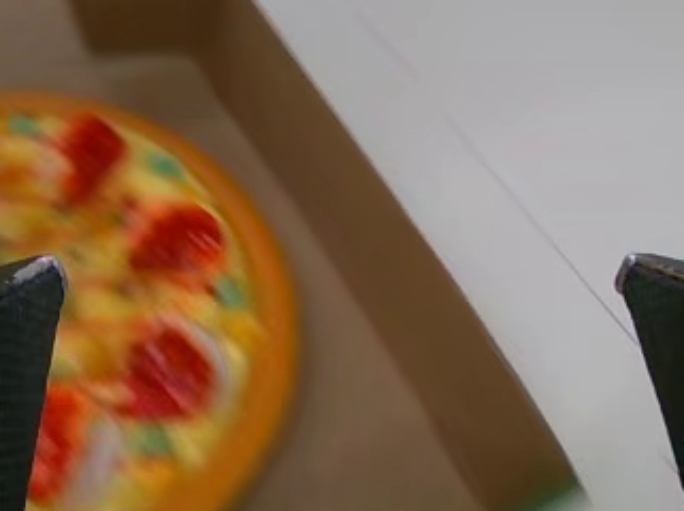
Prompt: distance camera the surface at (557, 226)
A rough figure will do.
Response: 32 centimetres

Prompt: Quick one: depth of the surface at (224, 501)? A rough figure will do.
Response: 23 centimetres

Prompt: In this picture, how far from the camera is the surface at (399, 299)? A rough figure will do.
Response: 26 centimetres

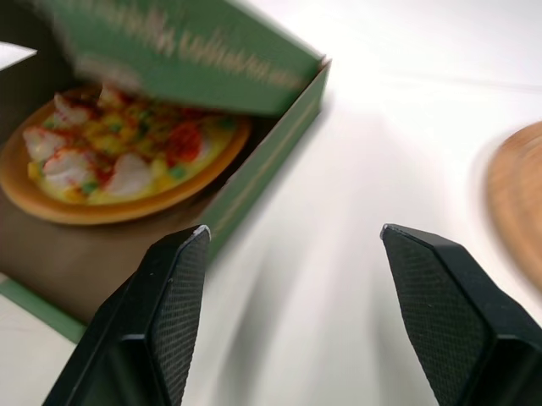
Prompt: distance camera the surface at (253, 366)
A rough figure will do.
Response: 15 centimetres

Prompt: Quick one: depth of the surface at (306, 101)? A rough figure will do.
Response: 21 centimetres

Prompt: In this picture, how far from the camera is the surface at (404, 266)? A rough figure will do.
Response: 9 centimetres

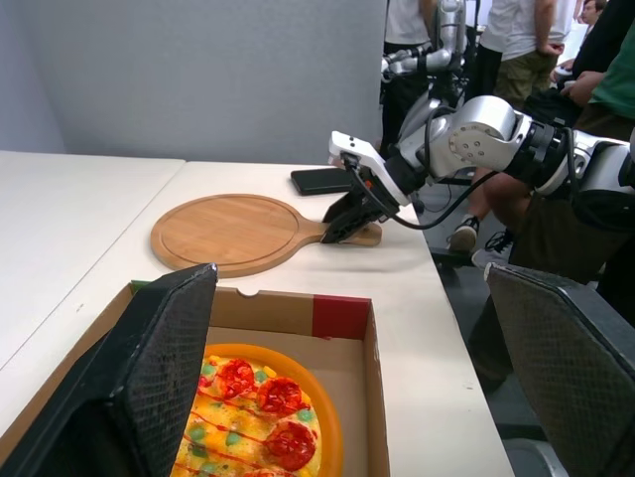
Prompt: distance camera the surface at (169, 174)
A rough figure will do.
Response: 65 centimetres

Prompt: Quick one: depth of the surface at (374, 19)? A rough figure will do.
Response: 64 centimetres

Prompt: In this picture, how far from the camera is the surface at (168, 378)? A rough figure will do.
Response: 7 centimetres

